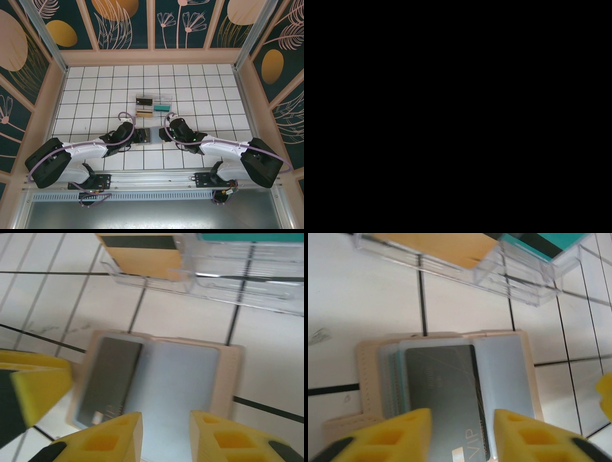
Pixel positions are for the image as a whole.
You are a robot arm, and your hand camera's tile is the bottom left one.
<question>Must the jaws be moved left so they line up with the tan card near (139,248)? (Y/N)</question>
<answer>Y</answer>
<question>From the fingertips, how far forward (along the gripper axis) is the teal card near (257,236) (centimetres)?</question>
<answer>9.3</answer>
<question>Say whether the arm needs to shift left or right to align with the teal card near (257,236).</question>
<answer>right</answer>
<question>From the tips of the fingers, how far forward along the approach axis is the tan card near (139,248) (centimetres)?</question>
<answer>13.5</answer>
